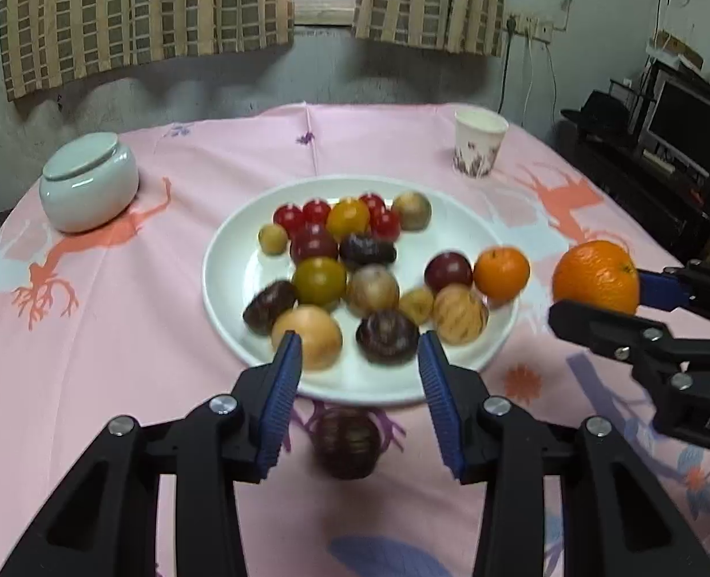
The estimated distance from the white plate @ x=236, y=258 to the small orange @ x=500, y=273 is 21.4 cm.
Seen from the camera, the white plate @ x=236, y=258 lies at a depth of 29.1 cm.
The z-distance from the camera to the paper cup @ x=479, y=143 is 38.7 cm.
The distance between the lens and the pale green lidded jar @ x=88, y=184 is 29.1 cm.
